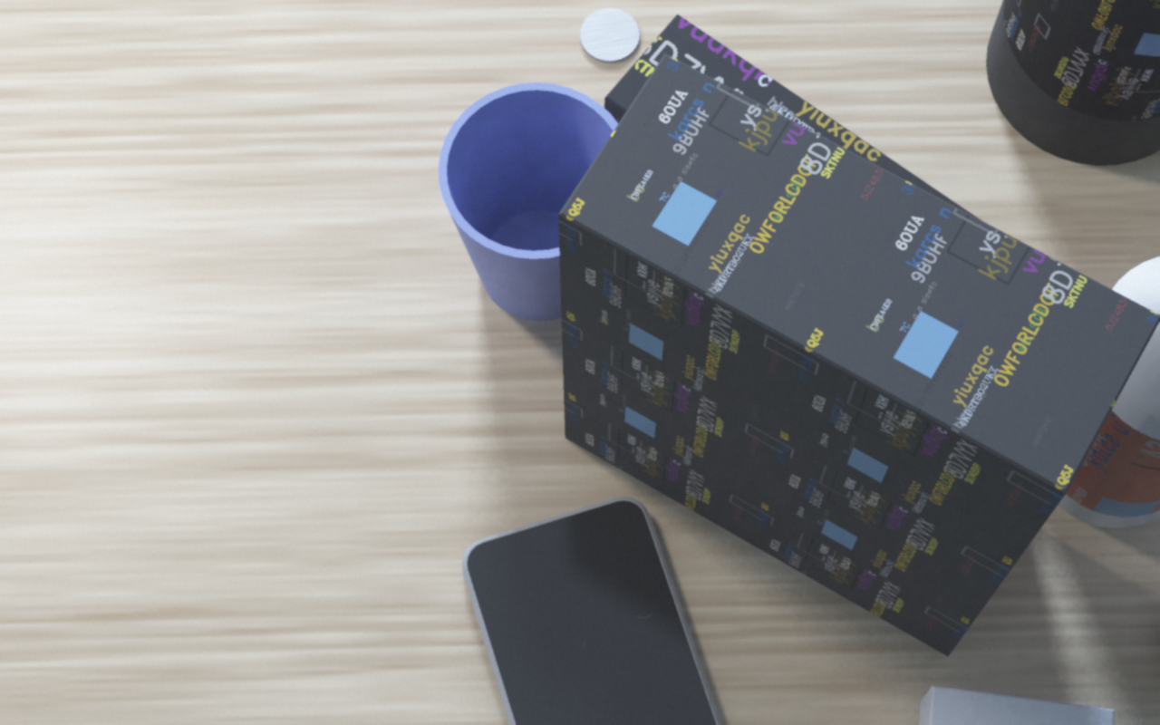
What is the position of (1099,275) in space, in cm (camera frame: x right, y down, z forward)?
(20.4, -3.4, 84.8)

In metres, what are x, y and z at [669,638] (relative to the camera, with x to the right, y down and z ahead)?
(0.033, 0.101, 0.789)

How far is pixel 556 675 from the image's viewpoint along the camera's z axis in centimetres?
78.5

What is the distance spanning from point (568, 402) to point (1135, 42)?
0.790 feet

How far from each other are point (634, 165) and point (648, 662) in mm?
227

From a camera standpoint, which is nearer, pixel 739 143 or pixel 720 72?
pixel 739 143

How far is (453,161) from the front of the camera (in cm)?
77.9

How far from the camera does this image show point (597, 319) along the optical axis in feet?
2.26

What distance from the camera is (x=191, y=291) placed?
0.85 metres

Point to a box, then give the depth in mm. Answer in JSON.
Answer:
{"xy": [827, 353], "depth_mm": 613}

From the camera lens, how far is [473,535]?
812mm

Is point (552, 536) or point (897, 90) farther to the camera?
point (897, 90)

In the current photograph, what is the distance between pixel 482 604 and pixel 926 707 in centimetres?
16.5

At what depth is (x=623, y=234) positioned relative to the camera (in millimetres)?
626

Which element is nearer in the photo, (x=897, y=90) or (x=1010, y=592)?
(x=1010, y=592)

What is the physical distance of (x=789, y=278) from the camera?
62.1cm

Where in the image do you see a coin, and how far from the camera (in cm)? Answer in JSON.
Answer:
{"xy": [609, 35], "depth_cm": 88.3}

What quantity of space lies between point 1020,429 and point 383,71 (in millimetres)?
369

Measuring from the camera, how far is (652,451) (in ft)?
2.55
